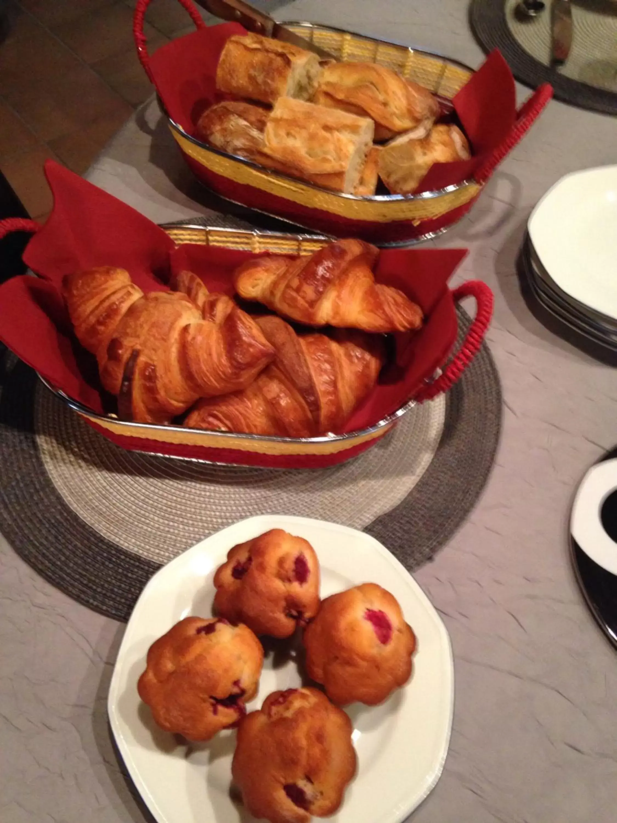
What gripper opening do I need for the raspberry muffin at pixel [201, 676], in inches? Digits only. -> 3.0
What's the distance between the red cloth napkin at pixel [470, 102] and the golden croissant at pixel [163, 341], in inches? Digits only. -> 15.5
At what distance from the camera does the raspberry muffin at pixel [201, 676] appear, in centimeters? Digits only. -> 39.2
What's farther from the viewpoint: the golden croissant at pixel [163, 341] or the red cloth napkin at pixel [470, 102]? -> red cloth napkin
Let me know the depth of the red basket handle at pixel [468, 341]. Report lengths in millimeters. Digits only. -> 447
